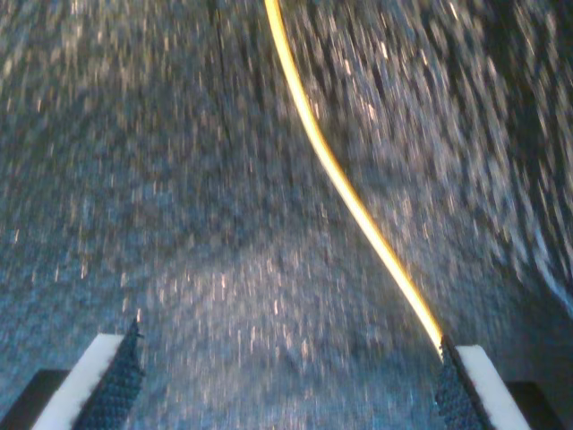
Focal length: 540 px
Report the depth value at point (219, 299). Use inches. Write numbers in words.
Answer: Eleven inches
Measure the straight-line distance from point (340, 247) to point (406, 391). Use inches. Write numbers in words.
Answer: Four inches
What distance is point (340, 247) from the camera at? Use inches. Write numbers in words.
Answer: Twelve inches
Between point (514, 138) and point (411, 149), how far is it? Use inches. Write numbers in words.
Answer: Two inches
More than 20 inches between the camera and point (328, 231)?
Answer: No
Report the depth value at point (406, 391). Use inches. Write numbers in words.
Answer: Thirteen inches
Estimate the distance from the camera to point (411, 149). Use inches. Write numbers in words.
Answer: Eleven inches
Could you estimate how far point (170, 365) is from the camera? Use inches. Write numbers in words.
Answer: Twelve inches
